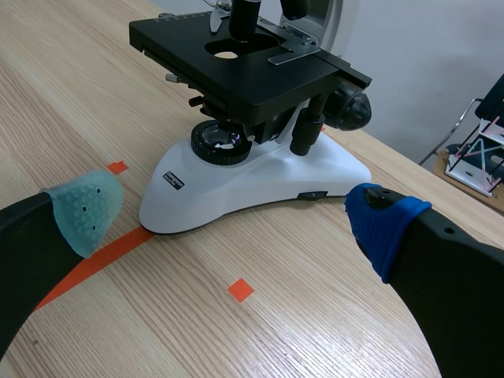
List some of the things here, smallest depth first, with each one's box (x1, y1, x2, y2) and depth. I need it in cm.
black and white microscope: [130, 0, 371, 234]; 21.5 cm
orange tape: [35, 227, 154, 310]; 30.3 cm
orange tape: [228, 279, 254, 303]; 30.9 cm
orange tape: [107, 161, 128, 175]; 38.3 cm

